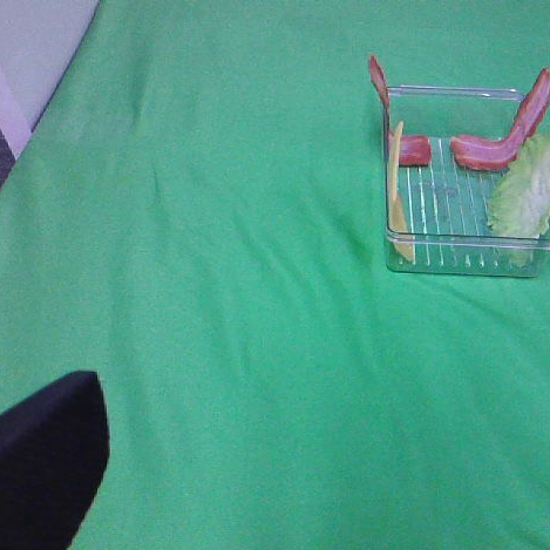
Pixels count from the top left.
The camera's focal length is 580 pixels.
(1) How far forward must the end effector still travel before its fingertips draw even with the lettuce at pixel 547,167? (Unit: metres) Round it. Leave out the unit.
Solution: 0.35
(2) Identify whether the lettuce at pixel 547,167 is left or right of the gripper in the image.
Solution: right
